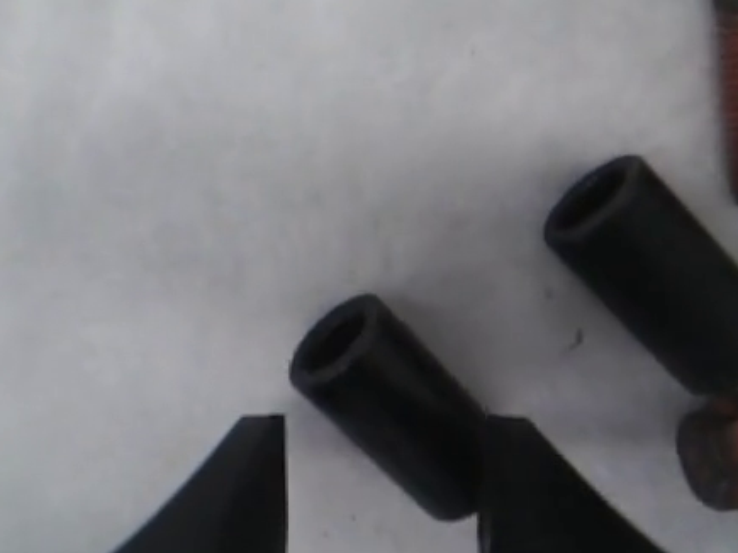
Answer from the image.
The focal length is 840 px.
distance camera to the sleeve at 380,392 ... 12.4 centimeters
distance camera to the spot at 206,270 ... 14.2 centimeters
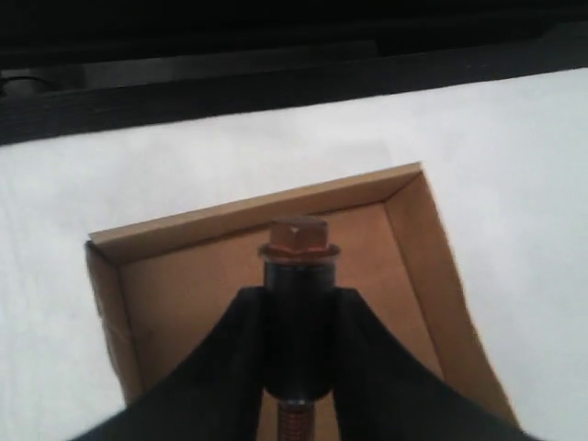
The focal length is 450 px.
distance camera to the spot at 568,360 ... 34.6 centimeters
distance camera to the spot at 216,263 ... 29.9 centimeters
